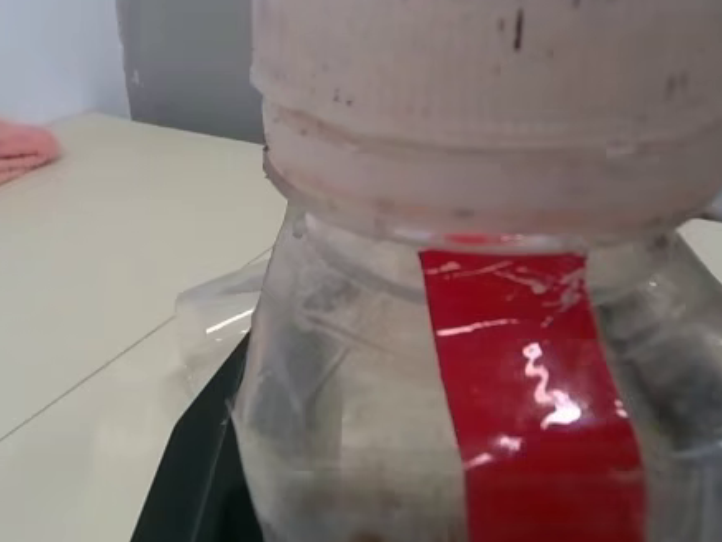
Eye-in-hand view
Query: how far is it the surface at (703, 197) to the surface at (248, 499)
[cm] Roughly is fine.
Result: 5cm
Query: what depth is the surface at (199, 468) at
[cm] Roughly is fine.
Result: 7cm
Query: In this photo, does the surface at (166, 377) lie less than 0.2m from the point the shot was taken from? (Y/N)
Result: N
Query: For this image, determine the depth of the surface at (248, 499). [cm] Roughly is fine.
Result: 6cm
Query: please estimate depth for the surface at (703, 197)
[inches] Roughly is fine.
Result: 3in
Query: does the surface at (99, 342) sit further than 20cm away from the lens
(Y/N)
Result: Y
